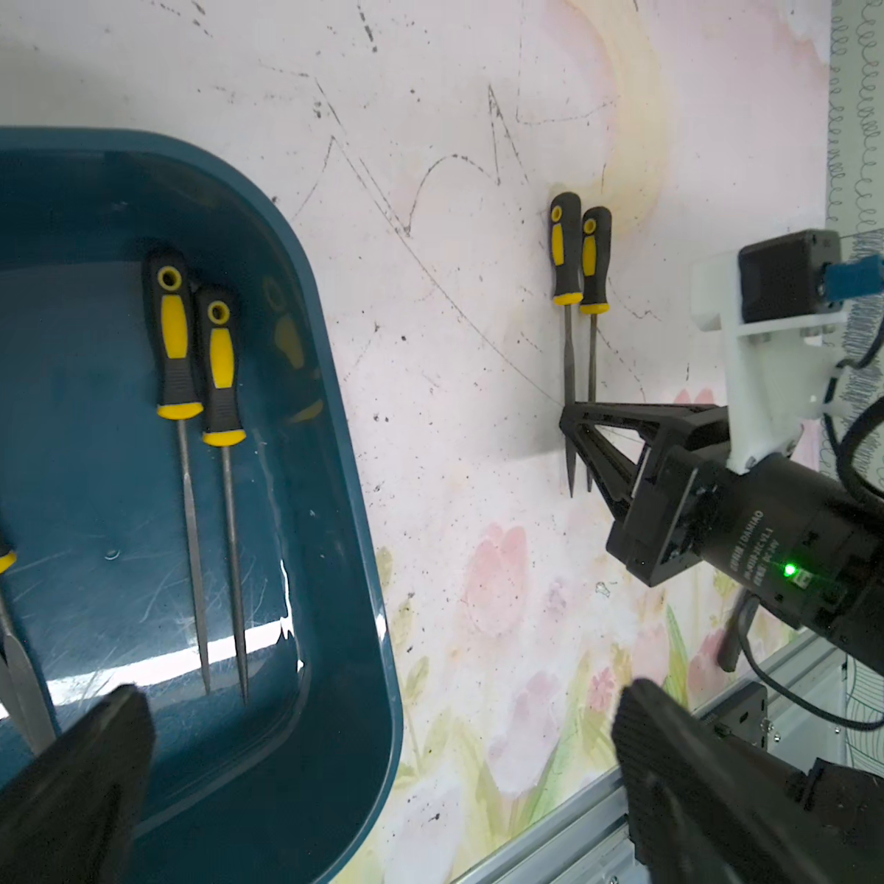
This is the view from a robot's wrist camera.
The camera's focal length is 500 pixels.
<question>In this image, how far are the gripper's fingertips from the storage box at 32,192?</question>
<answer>approx. 16.5 cm</answer>
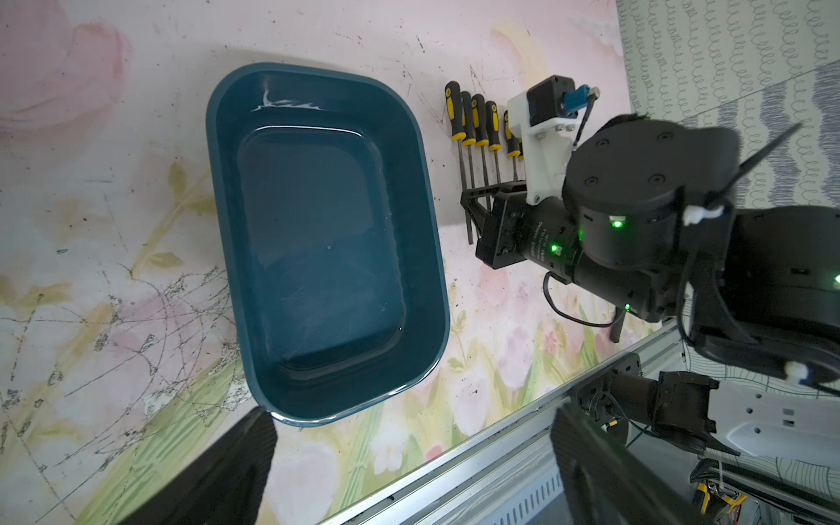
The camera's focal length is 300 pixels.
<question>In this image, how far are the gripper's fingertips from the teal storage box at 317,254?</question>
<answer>approx. 21.1 cm</answer>
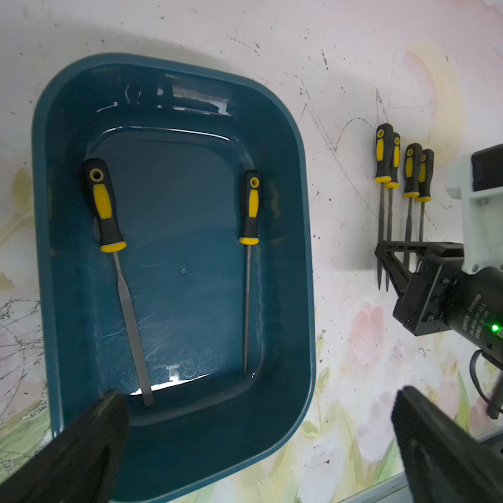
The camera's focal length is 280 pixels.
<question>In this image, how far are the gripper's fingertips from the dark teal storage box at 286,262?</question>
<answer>approx. 14.9 cm</answer>
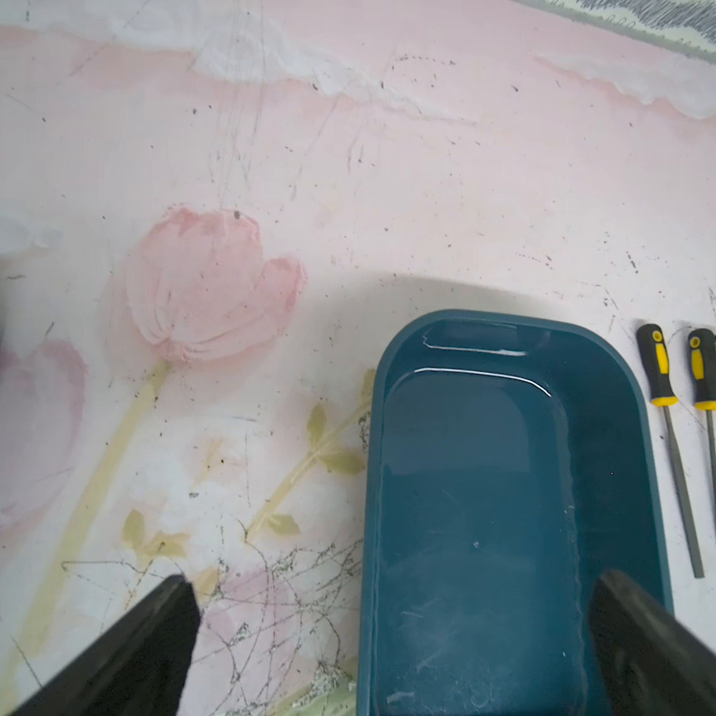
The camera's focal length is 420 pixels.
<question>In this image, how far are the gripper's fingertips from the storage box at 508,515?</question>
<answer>approx. 20.6 cm</answer>
